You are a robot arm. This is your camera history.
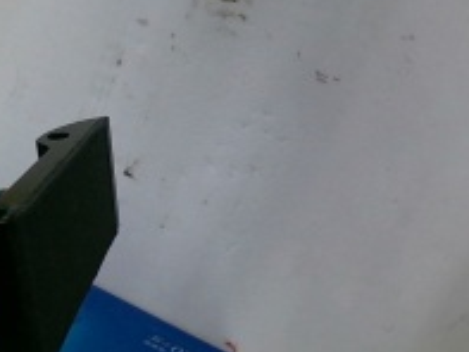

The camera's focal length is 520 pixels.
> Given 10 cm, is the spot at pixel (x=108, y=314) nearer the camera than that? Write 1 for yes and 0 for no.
0
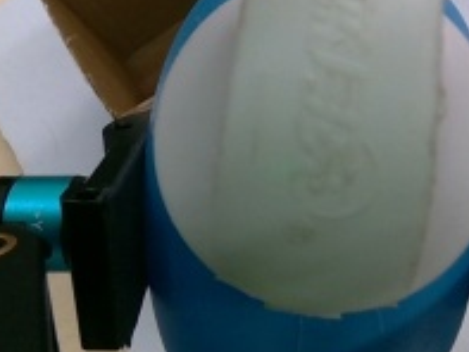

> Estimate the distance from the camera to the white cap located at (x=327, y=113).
Roughly 6.1 cm.
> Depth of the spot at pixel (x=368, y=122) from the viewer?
Roughly 6.1 cm.
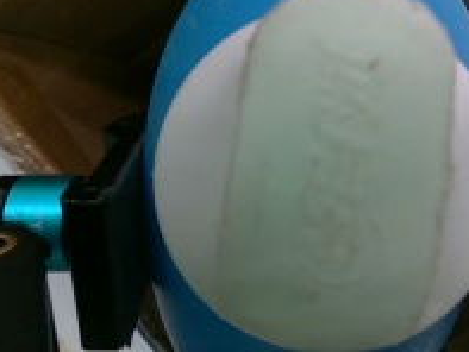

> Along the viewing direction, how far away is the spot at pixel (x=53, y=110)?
Roughly 13.1 cm.
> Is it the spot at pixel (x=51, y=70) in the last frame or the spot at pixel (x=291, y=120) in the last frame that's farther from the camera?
The spot at pixel (x=51, y=70) in the last frame.
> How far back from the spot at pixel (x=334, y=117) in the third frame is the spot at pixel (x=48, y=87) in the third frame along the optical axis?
Roughly 7.9 cm.
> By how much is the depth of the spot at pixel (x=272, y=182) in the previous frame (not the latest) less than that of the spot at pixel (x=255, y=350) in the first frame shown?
28.6 cm.
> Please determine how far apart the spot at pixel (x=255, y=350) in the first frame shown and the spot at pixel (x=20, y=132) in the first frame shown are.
Roughly 22.3 cm.
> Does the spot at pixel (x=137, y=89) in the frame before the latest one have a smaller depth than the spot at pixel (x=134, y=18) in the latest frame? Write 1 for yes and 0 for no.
0
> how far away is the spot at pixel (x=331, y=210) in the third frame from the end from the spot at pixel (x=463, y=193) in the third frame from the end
Roughly 8.1 cm.
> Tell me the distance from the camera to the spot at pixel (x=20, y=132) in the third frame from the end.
Roughly 37.1 cm.
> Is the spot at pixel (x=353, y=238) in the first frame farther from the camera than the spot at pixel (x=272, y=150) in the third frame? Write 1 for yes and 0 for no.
1
